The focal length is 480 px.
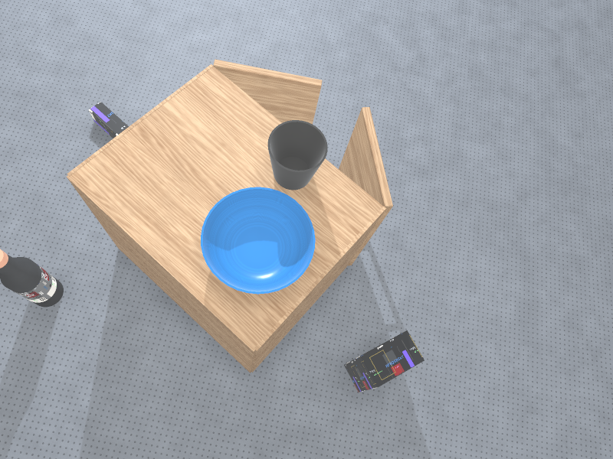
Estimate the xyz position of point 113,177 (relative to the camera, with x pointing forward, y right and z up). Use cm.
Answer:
(73.2, -29.4, 7.8)

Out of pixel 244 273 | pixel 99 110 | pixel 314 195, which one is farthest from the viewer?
pixel 99 110

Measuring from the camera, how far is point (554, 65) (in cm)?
137.1

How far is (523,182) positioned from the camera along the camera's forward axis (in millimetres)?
1212

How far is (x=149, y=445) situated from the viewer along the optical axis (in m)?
0.90

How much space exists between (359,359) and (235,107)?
0.49m

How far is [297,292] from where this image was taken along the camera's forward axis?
0.70m

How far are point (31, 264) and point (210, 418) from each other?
431 mm

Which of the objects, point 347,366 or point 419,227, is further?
point 419,227

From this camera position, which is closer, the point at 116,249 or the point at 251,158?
the point at 251,158

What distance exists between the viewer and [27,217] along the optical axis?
1025 mm

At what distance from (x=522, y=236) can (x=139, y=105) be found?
0.97 meters

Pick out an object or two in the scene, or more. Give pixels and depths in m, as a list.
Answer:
- bottle [29, 280]: 0.837 m
- cup [296, 153]: 0.771 m
- bowl [257, 240]: 0.719 m
- box [384, 362]: 0.852 m

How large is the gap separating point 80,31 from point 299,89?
2.318ft

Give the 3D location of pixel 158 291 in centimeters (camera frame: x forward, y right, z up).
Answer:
(100.1, -30.8, -13.0)

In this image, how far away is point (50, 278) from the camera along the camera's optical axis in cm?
91.8

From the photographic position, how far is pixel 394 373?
848mm

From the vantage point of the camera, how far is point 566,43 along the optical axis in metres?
1.41
